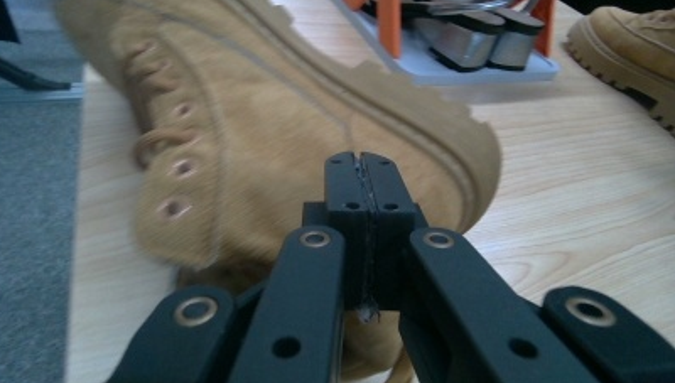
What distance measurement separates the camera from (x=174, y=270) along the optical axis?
0.620 feet

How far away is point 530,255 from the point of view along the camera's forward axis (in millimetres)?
253

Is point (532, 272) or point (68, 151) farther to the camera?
point (68, 151)

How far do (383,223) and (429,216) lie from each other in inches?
3.17

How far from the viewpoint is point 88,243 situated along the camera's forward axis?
18.9cm

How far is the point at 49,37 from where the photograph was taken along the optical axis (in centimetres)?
128.2

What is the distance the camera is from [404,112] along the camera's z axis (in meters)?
0.174

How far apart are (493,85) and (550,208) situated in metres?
0.181

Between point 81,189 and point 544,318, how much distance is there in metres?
0.237

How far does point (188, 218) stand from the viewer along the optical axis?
4.65 inches

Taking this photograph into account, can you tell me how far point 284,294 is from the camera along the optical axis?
0.201 feet

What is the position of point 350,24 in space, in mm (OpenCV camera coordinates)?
(15, -199, 434)

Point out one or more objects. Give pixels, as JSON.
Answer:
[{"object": "boot", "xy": [253, 130]}]

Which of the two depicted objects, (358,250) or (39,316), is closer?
(358,250)

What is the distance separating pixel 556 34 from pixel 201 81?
62.1 centimetres

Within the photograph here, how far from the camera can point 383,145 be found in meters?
0.166

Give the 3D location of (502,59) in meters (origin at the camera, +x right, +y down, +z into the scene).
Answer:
(0.184, -0.147, 0.408)

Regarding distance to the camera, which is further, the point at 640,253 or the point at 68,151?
the point at 68,151
